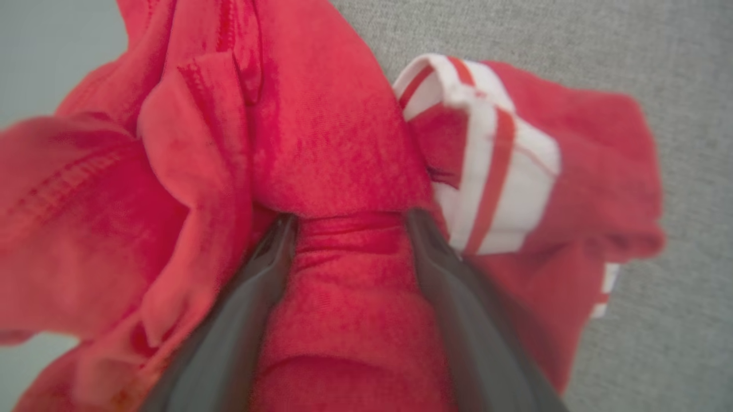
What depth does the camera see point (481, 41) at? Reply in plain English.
I'd say 9.6cm.

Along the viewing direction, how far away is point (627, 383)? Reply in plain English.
That's 8.3cm.

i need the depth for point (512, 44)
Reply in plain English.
9.3cm.

